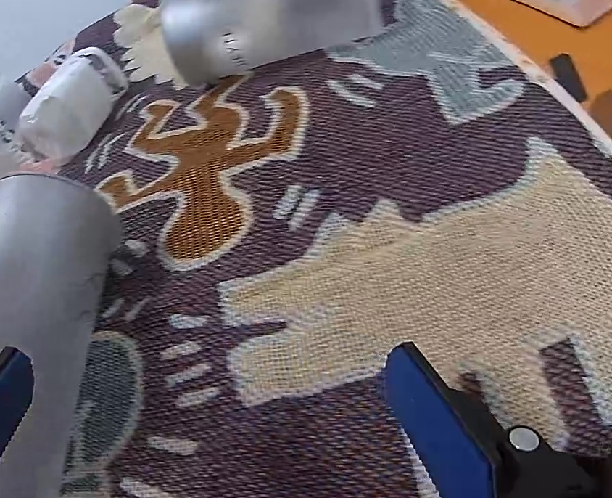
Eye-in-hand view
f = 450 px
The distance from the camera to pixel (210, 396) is 7.0in.
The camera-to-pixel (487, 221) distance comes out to 7.1in.
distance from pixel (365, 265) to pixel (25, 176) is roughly 6.6in
